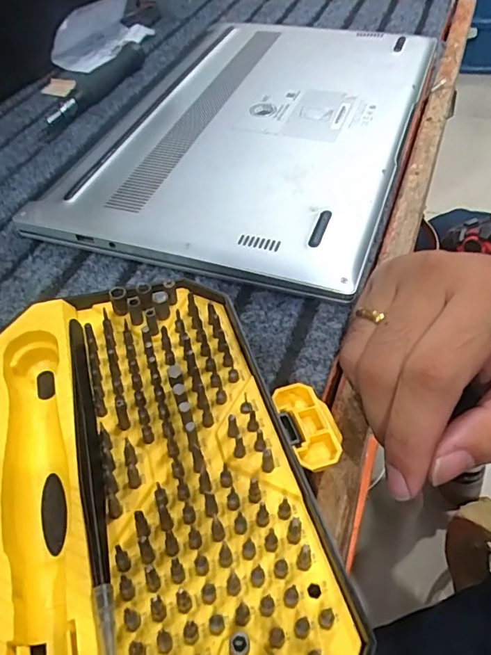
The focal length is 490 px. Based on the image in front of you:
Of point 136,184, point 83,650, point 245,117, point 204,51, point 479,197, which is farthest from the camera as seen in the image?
point 479,197

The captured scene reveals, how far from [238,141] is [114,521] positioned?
0.832 ft

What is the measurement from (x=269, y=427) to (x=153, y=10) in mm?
524

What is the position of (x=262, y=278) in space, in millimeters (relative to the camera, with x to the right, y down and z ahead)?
(9, -26, 258)

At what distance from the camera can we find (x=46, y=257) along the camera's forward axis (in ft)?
0.98

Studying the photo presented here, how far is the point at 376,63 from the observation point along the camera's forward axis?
39.5cm

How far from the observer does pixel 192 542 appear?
0.16 meters

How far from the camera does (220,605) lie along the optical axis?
0.15m

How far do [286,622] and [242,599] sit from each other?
1.5cm

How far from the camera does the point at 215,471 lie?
0.592ft

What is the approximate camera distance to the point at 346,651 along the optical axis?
14.4cm

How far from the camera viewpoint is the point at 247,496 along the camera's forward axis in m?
0.17

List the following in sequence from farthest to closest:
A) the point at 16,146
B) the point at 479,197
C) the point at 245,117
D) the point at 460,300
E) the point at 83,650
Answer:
1. the point at 479,197
2. the point at 16,146
3. the point at 245,117
4. the point at 460,300
5. the point at 83,650

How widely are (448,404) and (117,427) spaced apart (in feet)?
0.40

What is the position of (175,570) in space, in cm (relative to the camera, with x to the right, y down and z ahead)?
(-2.3, 7.9, 15.8)

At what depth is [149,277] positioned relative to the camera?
0.28 m

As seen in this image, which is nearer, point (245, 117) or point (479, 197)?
point (245, 117)

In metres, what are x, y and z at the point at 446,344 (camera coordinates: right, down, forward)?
(0.070, 0.006, 0.170)

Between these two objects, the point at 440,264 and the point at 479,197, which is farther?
the point at 479,197

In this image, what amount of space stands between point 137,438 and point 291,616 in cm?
8.3

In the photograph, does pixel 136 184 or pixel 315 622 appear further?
pixel 136 184

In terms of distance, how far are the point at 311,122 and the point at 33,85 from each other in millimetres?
287

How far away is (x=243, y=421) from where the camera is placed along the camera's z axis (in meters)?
0.19
